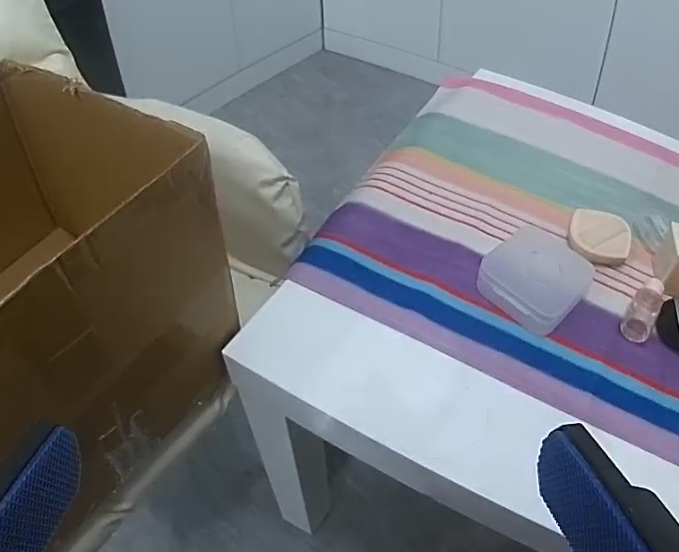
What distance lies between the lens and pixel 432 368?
0.41 metres

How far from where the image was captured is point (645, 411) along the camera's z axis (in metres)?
0.37

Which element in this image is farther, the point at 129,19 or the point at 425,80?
the point at 425,80

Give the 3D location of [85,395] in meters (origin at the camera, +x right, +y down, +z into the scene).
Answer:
(-0.152, 0.073, 0.300)

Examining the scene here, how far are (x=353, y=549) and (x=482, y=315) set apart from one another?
1.577ft

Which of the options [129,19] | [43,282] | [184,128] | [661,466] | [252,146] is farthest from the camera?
[129,19]

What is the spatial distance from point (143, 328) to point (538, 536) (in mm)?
300

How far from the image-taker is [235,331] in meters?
0.44

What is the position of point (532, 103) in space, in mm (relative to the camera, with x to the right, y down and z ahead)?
(253, -222, 660)

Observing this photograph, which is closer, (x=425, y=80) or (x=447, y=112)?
(x=447, y=112)

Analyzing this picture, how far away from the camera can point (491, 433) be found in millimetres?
370

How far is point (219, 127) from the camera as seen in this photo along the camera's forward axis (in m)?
0.50

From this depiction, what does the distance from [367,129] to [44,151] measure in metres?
1.05

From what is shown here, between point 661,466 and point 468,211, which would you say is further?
point 468,211

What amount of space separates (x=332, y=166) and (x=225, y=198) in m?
0.85

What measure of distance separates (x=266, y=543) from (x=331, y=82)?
51.34 inches

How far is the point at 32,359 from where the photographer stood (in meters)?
0.25

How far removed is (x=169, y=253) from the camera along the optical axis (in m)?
0.32

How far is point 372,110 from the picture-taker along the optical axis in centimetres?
148.8

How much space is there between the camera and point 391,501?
2.575ft

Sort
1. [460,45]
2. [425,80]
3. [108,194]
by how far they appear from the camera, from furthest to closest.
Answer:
1. [425,80]
2. [460,45]
3. [108,194]

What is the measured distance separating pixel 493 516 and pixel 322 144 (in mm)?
1159

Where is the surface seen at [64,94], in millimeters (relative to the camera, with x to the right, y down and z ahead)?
(-214, -143, 377)
